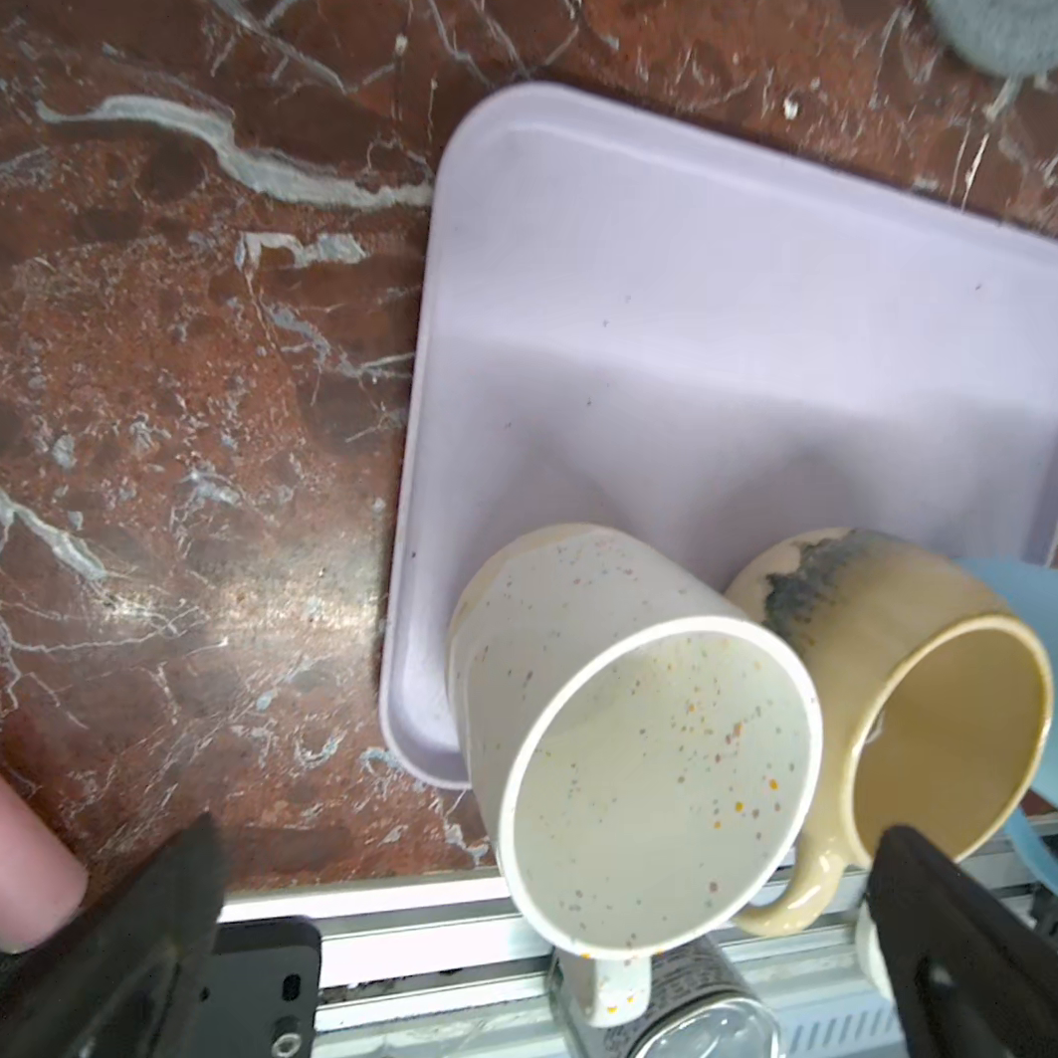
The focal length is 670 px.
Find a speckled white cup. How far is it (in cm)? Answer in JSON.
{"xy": [670, 770], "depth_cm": 21.2}
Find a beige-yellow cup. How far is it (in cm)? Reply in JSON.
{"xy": [936, 617], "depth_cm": 19.6}
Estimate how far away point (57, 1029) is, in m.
0.064
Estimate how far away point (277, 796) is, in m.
0.237
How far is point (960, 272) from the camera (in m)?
0.279
